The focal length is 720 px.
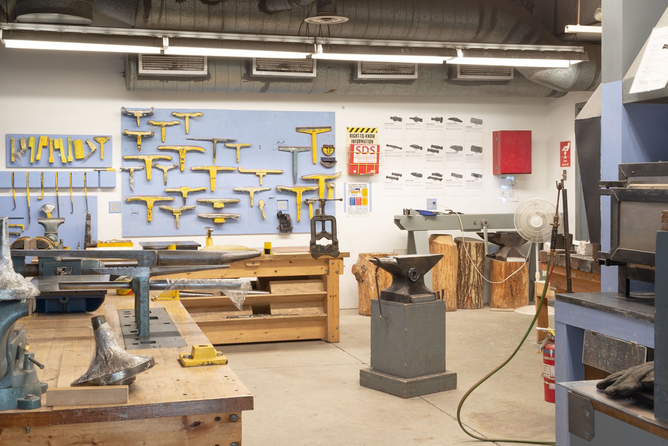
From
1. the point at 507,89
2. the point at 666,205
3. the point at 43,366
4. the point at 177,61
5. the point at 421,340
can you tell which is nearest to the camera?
the point at 43,366

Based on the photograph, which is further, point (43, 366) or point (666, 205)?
point (666, 205)

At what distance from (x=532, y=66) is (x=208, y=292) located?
3.89 m

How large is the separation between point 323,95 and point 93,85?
2.36 metres

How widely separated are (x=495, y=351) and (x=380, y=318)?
1.63 m

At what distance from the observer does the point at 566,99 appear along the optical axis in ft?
26.9

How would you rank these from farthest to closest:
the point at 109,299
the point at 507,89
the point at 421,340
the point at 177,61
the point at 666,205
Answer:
the point at 507,89 → the point at 177,61 → the point at 421,340 → the point at 109,299 → the point at 666,205

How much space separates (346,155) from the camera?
25.7 feet

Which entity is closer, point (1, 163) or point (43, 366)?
point (43, 366)

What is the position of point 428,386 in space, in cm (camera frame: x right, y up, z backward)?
(61, -106, -467)

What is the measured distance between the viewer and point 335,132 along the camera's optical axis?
7.76 meters

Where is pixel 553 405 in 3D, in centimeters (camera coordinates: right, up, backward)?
(133, -111, -442)

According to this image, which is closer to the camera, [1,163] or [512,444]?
[512,444]

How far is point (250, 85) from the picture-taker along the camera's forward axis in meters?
7.09

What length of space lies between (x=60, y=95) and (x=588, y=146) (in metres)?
5.21

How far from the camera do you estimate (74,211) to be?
22.7ft

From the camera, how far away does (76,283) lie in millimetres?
2651

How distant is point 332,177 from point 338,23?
2.08 meters

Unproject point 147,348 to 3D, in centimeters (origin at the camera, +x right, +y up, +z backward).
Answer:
(-65, -44, -248)

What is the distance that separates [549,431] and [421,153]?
451cm

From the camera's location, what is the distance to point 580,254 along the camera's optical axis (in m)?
3.82

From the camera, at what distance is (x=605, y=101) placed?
10.7 feet

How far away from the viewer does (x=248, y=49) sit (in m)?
5.77
